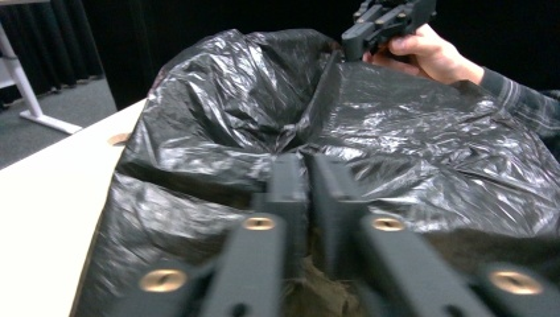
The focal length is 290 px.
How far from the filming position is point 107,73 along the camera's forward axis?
1.453 metres

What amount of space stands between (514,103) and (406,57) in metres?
0.167

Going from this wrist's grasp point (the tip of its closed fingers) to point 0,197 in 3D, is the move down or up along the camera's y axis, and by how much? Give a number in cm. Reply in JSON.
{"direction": "down", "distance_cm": 4.4}

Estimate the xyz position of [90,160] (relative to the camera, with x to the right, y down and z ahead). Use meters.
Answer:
(-0.300, 0.003, 0.451)

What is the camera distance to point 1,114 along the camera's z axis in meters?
1.848

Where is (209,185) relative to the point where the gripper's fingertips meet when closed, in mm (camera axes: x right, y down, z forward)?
(-43, 5, 20)

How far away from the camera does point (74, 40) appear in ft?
7.011

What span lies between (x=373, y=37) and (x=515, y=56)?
3.871 ft

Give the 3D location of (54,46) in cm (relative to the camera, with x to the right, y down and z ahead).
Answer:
(-162.4, -80.7, 204.9)

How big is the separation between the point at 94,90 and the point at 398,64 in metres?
2.496

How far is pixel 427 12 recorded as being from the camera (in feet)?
0.969

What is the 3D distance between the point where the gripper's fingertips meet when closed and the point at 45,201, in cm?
41.5

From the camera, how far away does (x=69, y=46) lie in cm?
215.0

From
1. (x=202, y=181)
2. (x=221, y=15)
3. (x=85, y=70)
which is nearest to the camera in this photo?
(x=202, y=181)

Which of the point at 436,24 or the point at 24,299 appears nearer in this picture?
the point at 24,299

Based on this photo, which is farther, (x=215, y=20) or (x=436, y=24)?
(x=215, y=20)

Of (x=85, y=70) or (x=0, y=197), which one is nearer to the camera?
(x=0, y=197)

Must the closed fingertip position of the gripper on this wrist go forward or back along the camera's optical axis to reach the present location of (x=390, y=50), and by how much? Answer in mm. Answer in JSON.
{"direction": "forward", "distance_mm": 192}

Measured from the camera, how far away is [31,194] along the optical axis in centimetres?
38.2

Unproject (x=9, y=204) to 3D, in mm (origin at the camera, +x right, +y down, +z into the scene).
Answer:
(-349, 58, 367)

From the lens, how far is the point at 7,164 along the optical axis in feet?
4.750

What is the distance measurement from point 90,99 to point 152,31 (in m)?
0.951

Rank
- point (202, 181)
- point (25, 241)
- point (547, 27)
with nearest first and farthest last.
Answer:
point (202, 181), point (25, 241), point (547, 27)

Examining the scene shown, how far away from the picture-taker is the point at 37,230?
0.336 meters

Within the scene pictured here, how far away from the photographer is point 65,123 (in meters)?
1.732

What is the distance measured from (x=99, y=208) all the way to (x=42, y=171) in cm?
13.8

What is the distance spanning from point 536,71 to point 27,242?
1549mm
